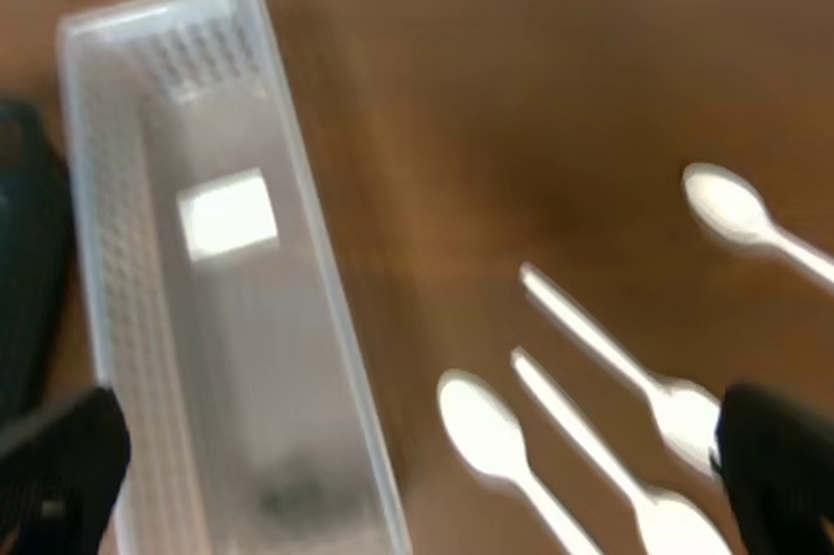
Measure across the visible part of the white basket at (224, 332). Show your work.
Real span ≈ 14.8 cm
Opposite edges: (90, 320), (331, 260)
Span in pixels = √((331 - 90)² + (320 - 260)²) = 248 px
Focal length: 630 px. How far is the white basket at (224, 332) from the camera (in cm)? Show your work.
Distance = focal length · real span / span in pixels = 630 · 14.8 / 248 = 37.6 cm
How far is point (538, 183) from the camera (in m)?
0.433
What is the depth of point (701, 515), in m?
0.354
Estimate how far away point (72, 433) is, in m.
0.089
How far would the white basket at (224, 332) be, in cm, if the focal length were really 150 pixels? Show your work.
Distance = focal length · real span / span in pixels = 150 · 14.8 / 248 = 9.0 cm
